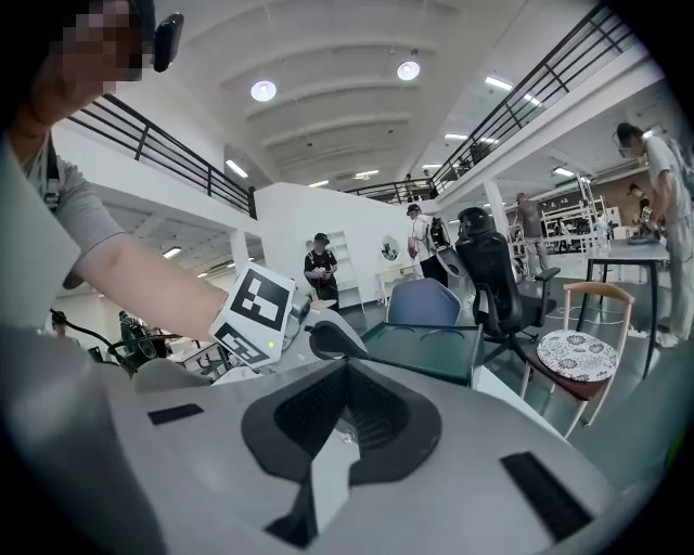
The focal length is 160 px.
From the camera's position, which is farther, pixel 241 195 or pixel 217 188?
pixel 241 195

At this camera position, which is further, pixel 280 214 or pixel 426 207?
pixel 426 207

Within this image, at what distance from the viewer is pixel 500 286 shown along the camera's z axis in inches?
31.24

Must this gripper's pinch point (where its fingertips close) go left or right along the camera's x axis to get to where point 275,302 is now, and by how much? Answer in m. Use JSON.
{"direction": "left", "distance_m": 0.068}

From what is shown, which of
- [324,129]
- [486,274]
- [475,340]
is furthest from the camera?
[324,129]

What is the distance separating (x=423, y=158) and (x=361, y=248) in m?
5.51

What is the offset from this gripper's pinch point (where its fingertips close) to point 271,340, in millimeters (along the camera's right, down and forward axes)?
(-64, 5, 33)

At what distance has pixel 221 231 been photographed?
3.19 m

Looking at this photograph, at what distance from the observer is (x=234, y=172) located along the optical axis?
15.085 ft

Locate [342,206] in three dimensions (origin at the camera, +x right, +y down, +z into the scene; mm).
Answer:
(-143, -1684, 3647)

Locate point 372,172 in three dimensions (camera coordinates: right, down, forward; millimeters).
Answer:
(1175, -5121, 7098)

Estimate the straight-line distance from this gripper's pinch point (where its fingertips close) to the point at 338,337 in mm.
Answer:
127

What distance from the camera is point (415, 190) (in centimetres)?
524.0

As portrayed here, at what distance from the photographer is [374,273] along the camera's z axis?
12.398 feet

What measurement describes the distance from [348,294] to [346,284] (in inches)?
9.35

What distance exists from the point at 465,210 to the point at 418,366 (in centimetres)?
108.8

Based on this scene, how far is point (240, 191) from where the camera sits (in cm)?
357.8

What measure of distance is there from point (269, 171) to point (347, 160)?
3.39m

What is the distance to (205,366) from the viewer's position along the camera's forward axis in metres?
1.74

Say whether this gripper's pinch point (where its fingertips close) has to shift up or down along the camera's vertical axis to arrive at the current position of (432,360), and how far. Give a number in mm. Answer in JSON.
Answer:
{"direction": "down", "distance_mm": 75}

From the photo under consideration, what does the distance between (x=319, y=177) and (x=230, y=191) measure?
482.0 centimetres

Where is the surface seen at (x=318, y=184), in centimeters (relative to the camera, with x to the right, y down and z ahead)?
(-144.3, -450.9, 719.3)

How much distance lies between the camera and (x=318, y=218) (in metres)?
3.67

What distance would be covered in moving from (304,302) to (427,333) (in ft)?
0.86

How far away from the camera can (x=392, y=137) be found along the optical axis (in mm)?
5280

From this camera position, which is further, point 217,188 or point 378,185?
point 378,185

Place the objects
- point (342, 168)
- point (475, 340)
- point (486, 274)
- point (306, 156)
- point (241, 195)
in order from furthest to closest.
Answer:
point (342, 168)
point (306, 156)
point (241, 195)
point (486, 274)
point (475, 340)
